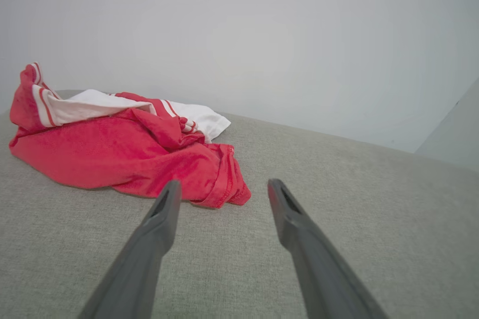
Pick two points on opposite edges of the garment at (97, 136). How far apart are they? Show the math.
Real span ≈ 26.3 cm
Edges: (10, 112), (242, 176)
Span in the image = √((242 − 10)² + (176 − 112)²) = 241 px
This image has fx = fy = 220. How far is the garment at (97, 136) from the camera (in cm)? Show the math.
Depth = focal length × real span / span in the image = 220 × 26.3 / 241 = 24.0 cm
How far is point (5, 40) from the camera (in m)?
0.46
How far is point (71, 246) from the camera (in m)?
0.18
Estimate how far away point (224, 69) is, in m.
0.51
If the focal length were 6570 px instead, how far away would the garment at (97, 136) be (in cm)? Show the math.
Depth = focal length × real span / span in the image = 6570 × 26.3 / 241 = 717.0 cm
